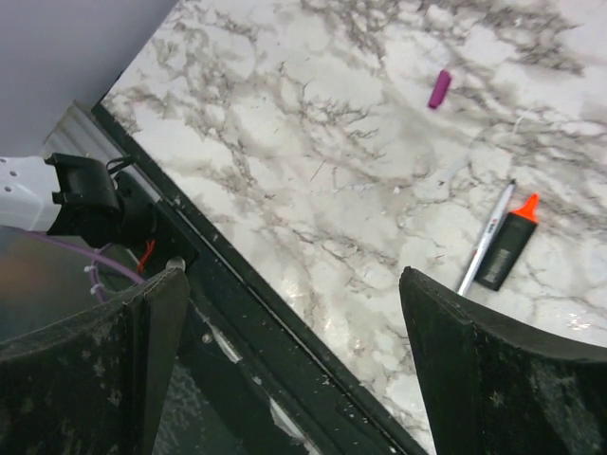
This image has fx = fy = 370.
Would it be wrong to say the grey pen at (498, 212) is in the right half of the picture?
No.

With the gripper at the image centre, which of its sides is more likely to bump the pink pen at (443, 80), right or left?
Right.

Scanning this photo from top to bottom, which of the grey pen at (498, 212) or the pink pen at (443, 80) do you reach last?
The grey pen.

